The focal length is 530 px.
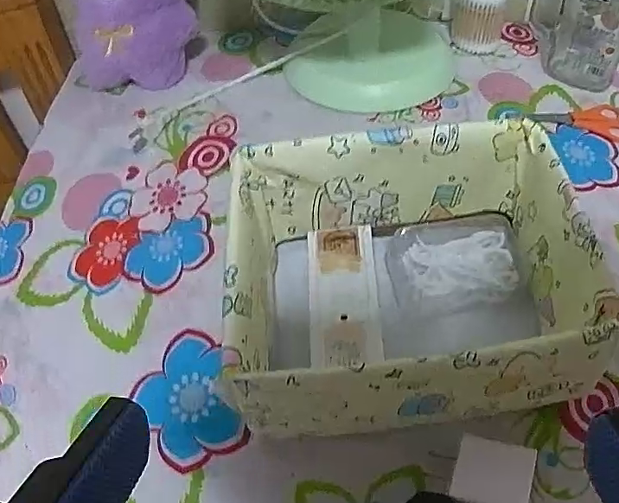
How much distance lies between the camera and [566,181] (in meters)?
0.28

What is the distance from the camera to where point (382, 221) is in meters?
0.36

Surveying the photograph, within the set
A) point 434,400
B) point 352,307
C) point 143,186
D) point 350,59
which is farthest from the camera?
point 350,59

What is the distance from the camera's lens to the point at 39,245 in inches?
16.44

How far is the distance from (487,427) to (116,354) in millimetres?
252

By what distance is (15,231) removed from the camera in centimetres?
43.1

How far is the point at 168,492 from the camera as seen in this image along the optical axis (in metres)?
0.29

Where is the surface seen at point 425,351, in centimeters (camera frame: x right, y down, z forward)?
(7.1, 6.2, 31.7)

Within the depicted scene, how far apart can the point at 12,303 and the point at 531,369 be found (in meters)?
0.38

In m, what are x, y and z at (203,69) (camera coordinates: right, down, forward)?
(-0.117, -0.195, 0.542)

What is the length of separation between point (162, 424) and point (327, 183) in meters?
0.19

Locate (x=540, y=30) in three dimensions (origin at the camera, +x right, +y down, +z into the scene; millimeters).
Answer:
(240, -235, 488)

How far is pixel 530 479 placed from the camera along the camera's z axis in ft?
0.84

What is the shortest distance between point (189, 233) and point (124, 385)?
5.11 inches

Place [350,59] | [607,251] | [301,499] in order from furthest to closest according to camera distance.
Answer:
[350,59], [607,251], [301,499]

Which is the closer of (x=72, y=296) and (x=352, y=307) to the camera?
(x=352, y=307)

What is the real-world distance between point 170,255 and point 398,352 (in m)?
0.19

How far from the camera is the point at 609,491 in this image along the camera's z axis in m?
0.09

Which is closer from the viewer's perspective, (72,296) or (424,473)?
(424,473)

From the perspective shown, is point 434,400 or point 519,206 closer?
point 434,400

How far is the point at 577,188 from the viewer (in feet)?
1.32

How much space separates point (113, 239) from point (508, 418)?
1.065ft

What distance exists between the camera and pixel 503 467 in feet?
0.86
